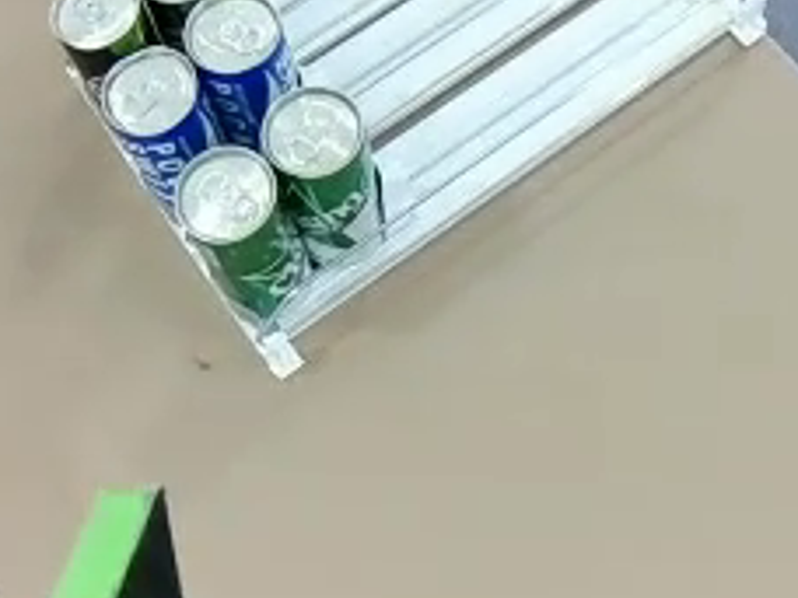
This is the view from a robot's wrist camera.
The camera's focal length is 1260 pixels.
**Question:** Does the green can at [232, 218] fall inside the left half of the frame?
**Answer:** yes

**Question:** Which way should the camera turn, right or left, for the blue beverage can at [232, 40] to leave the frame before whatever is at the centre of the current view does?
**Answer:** right

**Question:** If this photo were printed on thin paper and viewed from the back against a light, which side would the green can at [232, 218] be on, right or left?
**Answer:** right

